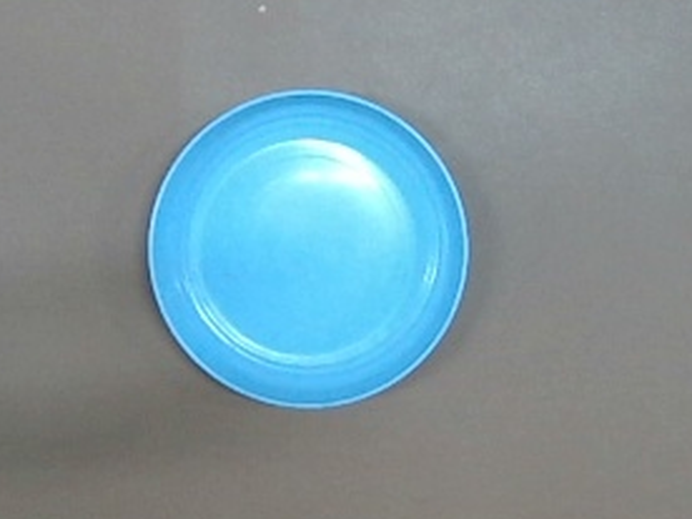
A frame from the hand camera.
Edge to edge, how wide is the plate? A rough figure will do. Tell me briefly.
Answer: About 20 centimeters, judging by the image.
